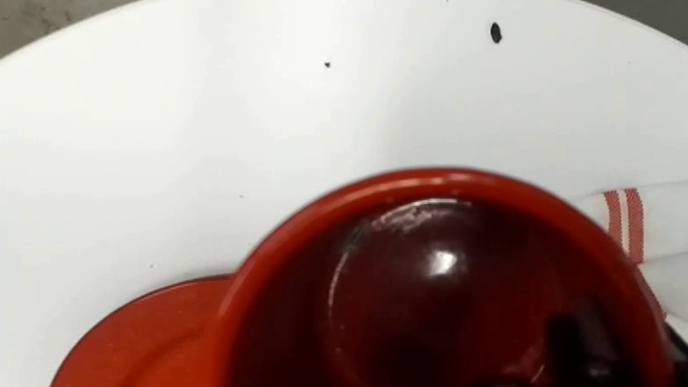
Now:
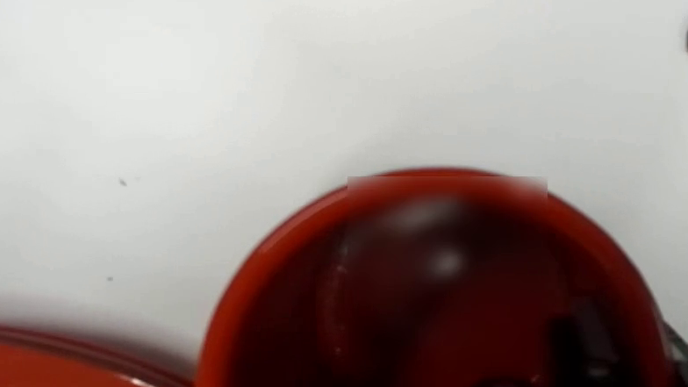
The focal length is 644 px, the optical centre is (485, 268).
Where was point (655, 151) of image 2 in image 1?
[503, 105]
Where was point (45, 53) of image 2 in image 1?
[197, 156]
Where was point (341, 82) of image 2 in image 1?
[332, 124]
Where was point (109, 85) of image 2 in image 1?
[229, 161]
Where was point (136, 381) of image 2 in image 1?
hidden
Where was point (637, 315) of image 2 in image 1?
on the gripper
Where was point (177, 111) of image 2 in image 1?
[262, 163]
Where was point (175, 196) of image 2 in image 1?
[274, 204]
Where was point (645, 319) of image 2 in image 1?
on the gripper
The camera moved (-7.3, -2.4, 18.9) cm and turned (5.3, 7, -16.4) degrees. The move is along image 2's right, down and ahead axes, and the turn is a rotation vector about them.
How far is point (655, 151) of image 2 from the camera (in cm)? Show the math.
Match in image 1: (503, 105)
Lens distortion: small
Corrected for the turn = (503, 105) rotated by (-5.3, -7, 16.4) degrees = (462, 167)
Shift in x = 462 - 655 = -193 px
Pixels from centre = 462 - 485 = -23 px
Depth = (focal length * move right - pixels from centre * move ahead) / shift = (644 * (-7.3) - (-23) * 18.9) / (-193) = (-4701.2 - (-434.7)) / (-193) = -4266.5 / (-193) = 22.1 cm
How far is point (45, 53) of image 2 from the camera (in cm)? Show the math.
Match in image 1: (197, 156)
Lens distortion: small
Corrected for the turn = (197, 156) rotated by (-5.3, -7, 16.4) degrees = (142, 120)
Shift in x = 142 - 45 = 97 px
Pixels from centre = 142 - 485 = -343 px
Depth = (focal length * move right - pixels from centre * move ahead) / shift = (644 * (-7.3) - (-343) * 18.9) / 97 = (-4701.2 - (-6482.7)) / 97 = 1781.5 / 97 = 18.4 cm
